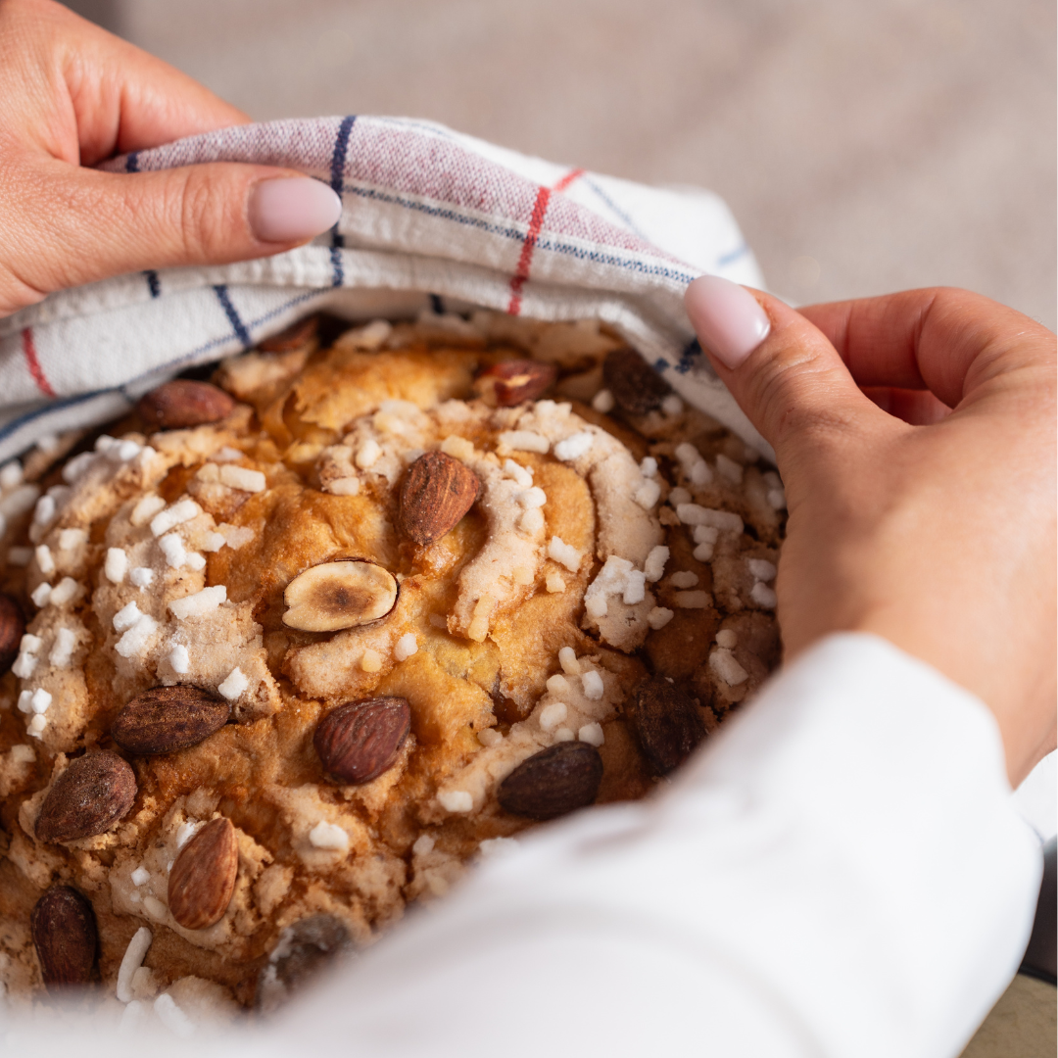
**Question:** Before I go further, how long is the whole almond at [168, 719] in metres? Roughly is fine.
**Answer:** 0.02

